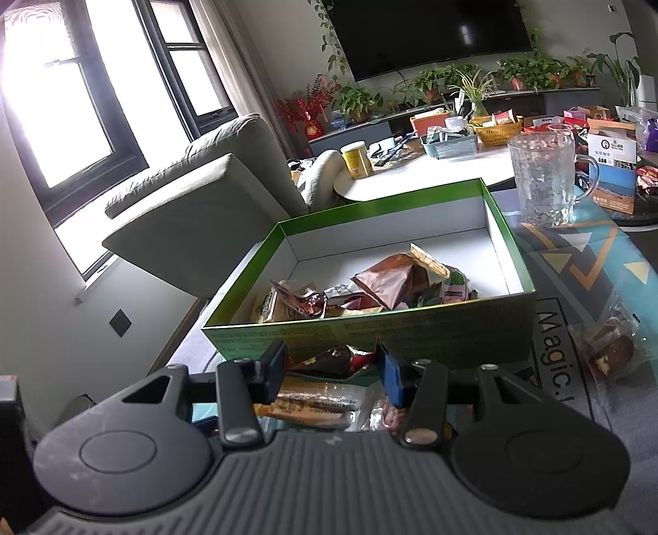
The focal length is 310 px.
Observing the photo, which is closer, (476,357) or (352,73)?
(476,357)

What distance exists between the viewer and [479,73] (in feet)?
6.241

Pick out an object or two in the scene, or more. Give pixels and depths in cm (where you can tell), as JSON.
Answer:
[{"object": "glass mug", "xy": [542, 185]}, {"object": "green box", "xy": [411, 333], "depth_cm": 19.9}, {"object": "dark red snack packet", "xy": [337, 362]}, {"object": "orange bar", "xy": [313, 405], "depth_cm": 20.5}]

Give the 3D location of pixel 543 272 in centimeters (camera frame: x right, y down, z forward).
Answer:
(21.1, -0.2, 25.2)

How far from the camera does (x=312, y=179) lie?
94.5 centimetres

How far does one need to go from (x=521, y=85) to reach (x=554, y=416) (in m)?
2.711

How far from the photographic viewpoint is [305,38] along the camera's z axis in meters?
2.009

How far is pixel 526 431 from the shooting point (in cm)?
4.9

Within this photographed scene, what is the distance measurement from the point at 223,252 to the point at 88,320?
682 millimetres

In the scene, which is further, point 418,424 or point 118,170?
point 118,170

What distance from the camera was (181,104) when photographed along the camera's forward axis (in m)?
1.645

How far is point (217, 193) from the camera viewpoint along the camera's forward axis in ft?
2.005

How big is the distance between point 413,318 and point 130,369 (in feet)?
4.219

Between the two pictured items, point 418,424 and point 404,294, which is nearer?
point 418,424

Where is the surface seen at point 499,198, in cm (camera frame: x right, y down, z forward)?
(25.1, -11.3, 39.7)

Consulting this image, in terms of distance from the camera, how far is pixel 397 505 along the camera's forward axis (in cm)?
3.7

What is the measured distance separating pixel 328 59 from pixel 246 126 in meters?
2.073

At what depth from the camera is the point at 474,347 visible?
0.636 feet
